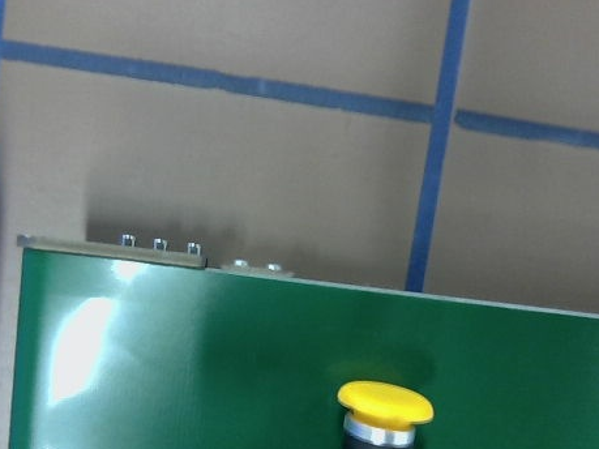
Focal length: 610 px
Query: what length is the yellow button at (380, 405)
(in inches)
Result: 1.6 inches
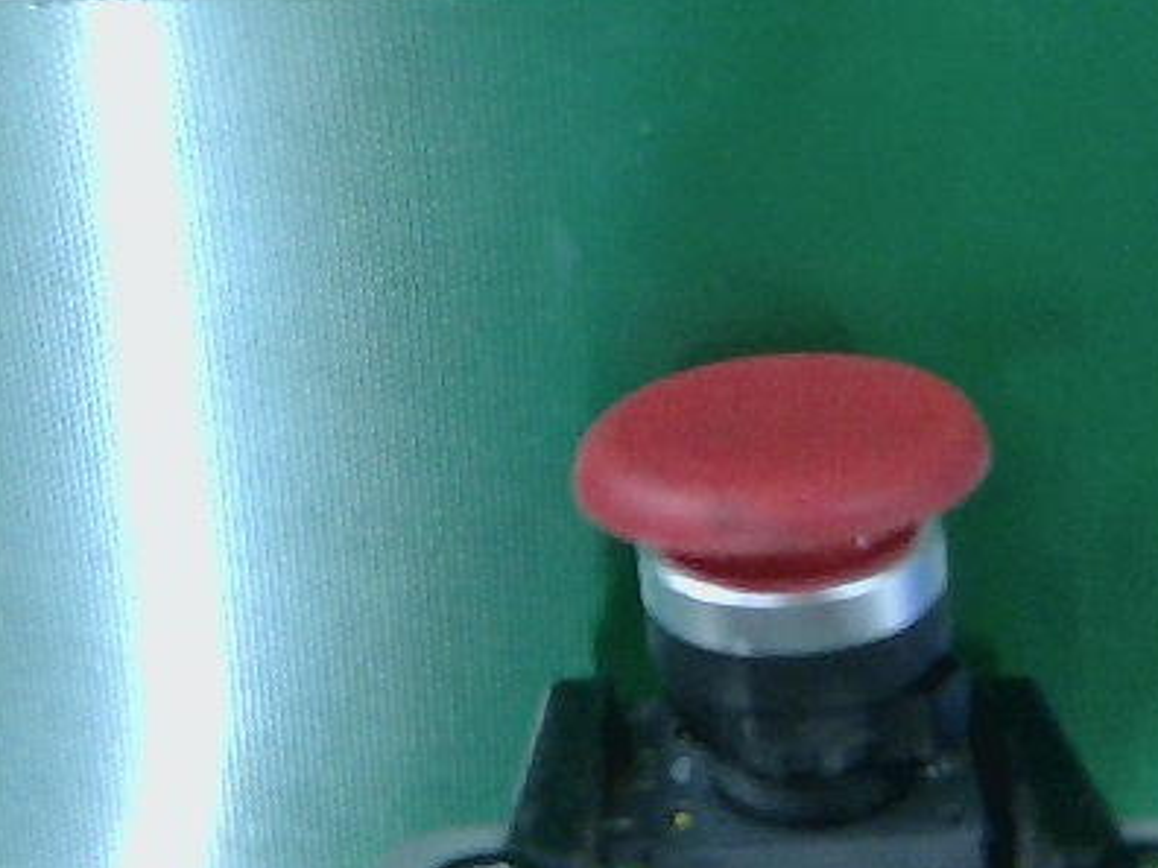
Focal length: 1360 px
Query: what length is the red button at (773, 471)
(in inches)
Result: 1.6 inches
